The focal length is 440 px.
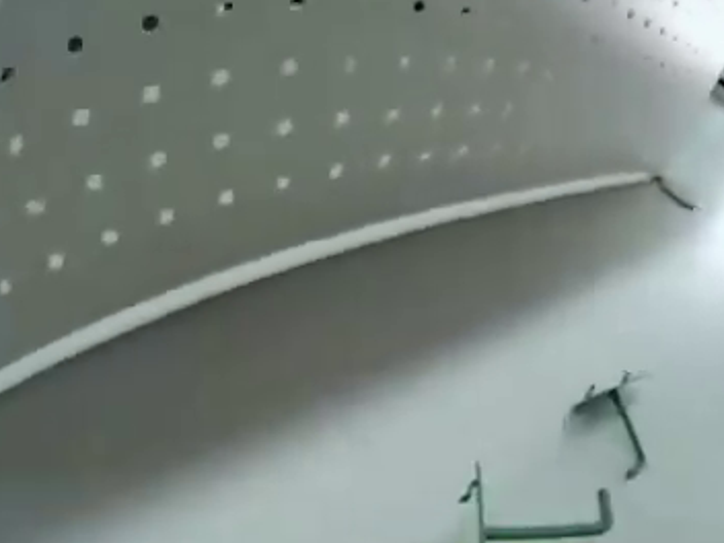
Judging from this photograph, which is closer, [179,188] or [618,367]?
[179,188]

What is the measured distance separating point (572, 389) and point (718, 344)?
5.42 inches

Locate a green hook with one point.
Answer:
(546, 531)

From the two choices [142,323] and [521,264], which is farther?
[521,264]

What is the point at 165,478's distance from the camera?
0.138 m

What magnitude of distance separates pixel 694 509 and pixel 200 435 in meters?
0.216

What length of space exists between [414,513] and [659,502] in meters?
0.110

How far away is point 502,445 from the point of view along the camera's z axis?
0.157 m

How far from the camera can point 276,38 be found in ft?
0.466

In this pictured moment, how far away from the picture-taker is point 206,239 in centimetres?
18.6

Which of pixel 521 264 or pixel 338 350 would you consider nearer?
pixel 338 350

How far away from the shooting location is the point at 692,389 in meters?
0.183

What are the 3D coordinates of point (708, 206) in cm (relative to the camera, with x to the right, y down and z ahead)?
(37.3, -9.2, 37.2)

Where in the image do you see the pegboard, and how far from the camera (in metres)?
[278, 73], 0.153 metres

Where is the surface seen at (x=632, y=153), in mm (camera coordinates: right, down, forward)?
(232, -118, 330)

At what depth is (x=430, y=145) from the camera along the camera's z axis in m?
0.218

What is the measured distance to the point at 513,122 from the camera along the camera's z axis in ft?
0.769

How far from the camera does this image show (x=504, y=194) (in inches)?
11.03

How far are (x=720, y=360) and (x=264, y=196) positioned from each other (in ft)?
0.911
